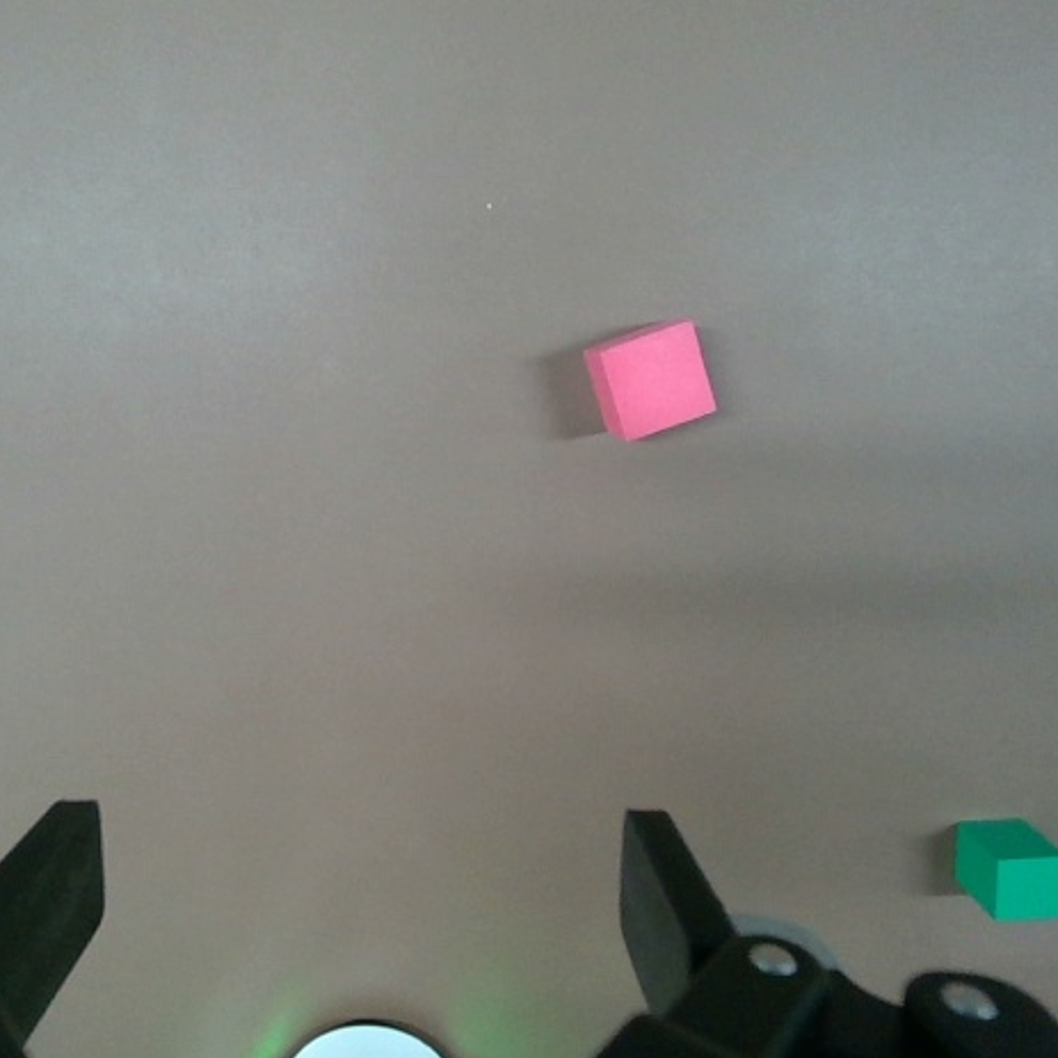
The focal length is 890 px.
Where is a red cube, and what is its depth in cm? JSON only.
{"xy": [647, 380], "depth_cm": 54.9}
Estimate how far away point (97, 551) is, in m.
0.64
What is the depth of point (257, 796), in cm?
67.9
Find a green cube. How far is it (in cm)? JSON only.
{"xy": [1013, 869], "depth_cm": 62.3}
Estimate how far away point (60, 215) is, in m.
0.59
